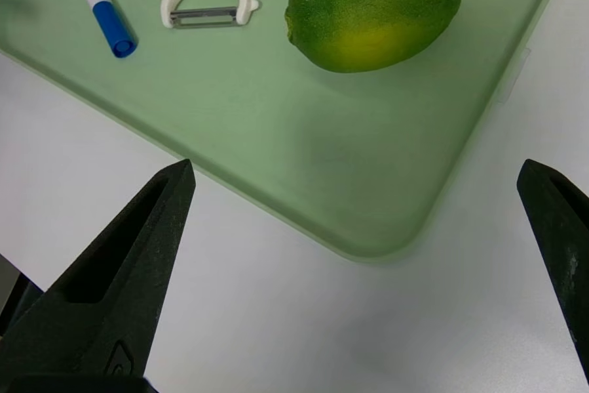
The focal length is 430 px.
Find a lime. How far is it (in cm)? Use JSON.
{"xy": [373, 8], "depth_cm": 18.5}
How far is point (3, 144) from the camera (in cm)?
34.1
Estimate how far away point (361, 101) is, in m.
0.243
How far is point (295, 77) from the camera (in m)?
0.258
